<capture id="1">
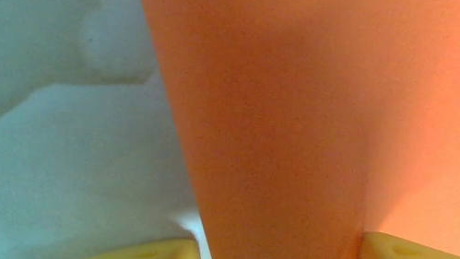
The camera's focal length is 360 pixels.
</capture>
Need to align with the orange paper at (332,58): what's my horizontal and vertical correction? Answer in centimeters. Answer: It needs 1.2 cm to the right and 5.0 cm up.
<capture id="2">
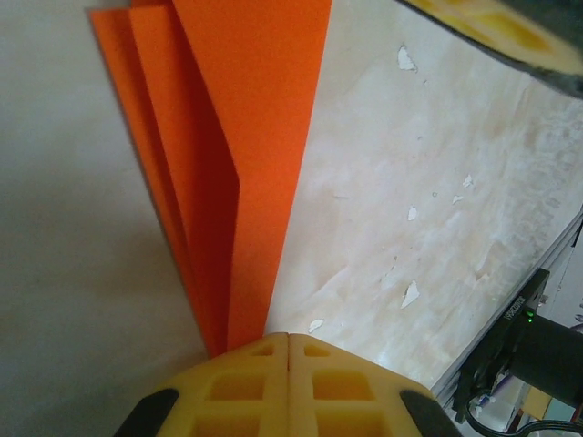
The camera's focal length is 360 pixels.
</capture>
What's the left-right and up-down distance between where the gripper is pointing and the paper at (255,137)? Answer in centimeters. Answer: Move the gripper 0.6 cm to the left and 5.7 cm up.
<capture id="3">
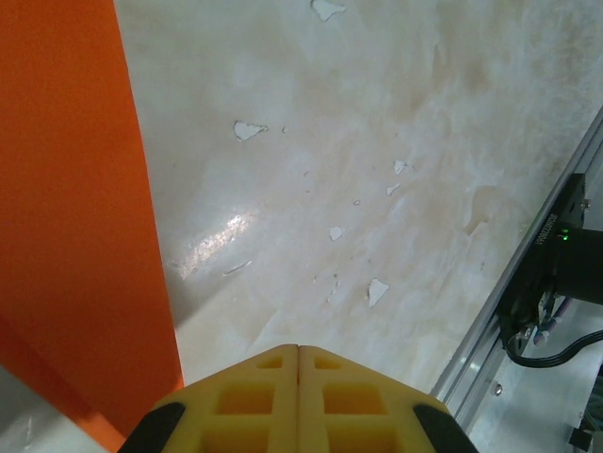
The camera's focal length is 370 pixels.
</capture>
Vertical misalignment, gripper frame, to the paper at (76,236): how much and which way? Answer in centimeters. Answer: I'd say 3.6 cm up.
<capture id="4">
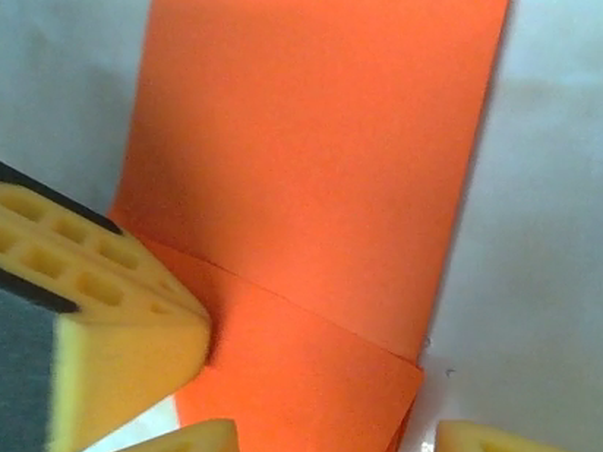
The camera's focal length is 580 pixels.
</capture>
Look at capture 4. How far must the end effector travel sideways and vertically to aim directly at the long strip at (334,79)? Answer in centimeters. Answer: The offset is 0.0 cm to the left and 4.8 cm up.
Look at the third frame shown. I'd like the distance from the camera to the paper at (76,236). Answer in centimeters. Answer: 7.9 cm.
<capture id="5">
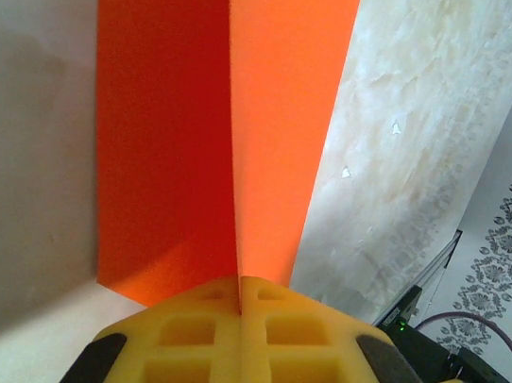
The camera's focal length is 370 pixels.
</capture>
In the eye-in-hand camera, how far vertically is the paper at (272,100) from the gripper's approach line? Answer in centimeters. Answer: A correction of 3.9 cm up.
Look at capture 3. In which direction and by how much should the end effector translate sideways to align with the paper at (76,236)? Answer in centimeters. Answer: For the paper at (76,236): 4.8 cm to the left.
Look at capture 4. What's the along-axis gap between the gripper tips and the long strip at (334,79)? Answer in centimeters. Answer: About 5.7 cm along the axis.
